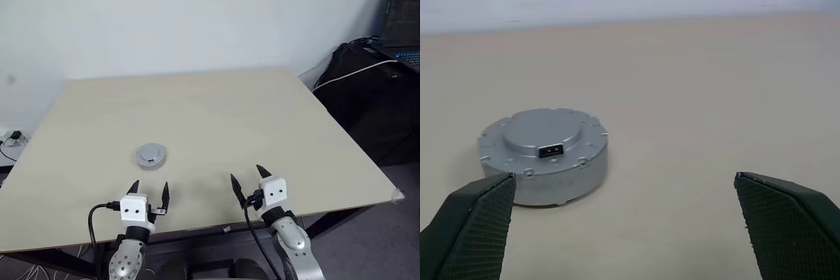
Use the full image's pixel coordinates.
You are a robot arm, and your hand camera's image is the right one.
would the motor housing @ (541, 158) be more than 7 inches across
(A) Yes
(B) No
B
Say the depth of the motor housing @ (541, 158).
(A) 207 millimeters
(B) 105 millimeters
A
